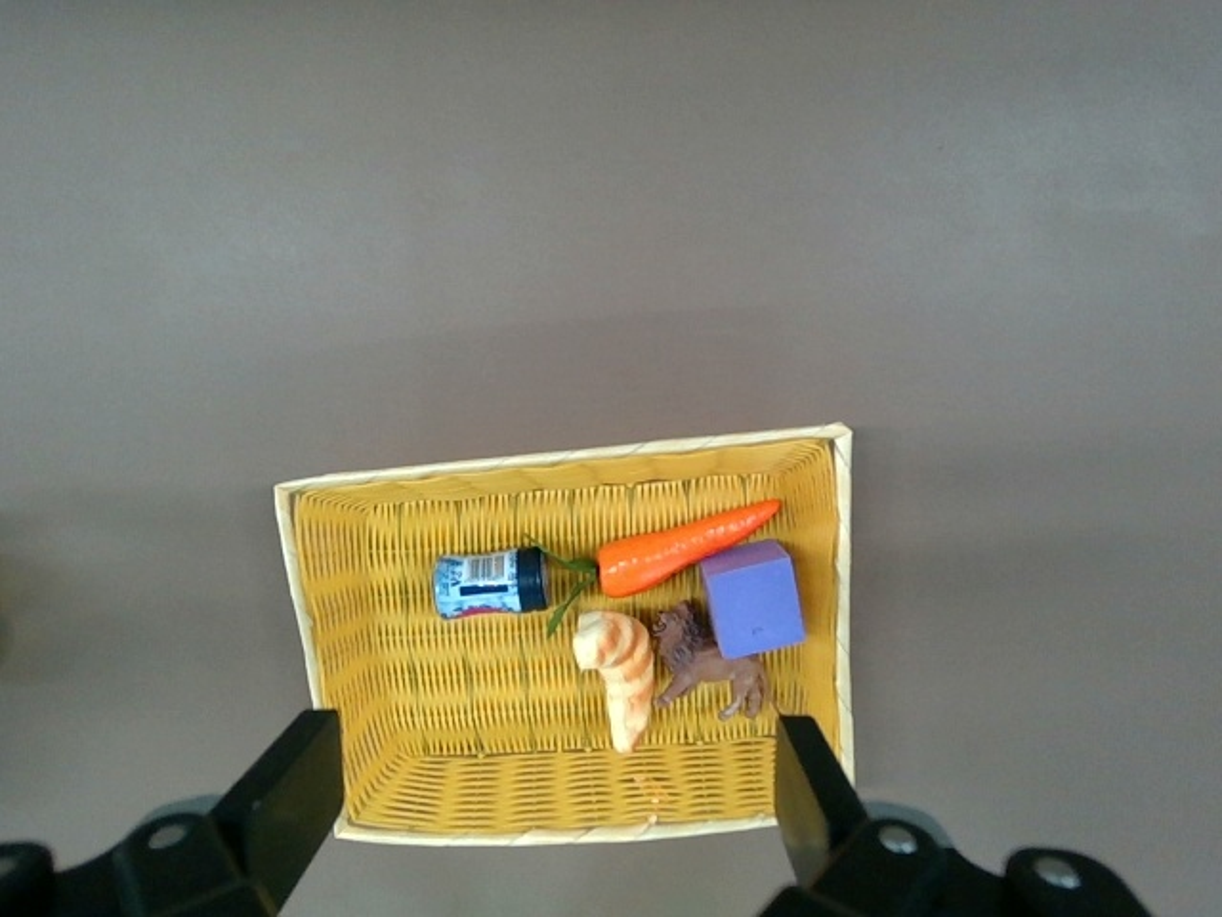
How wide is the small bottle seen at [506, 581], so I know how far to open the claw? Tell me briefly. The small bottle seen at [506, 581]: about 40 mm.
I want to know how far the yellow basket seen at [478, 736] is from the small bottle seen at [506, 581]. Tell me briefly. roughly 156 mm
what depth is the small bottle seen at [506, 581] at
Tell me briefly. Approximately 521 mm.
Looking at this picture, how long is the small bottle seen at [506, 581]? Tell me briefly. I'd guess 81 mm.
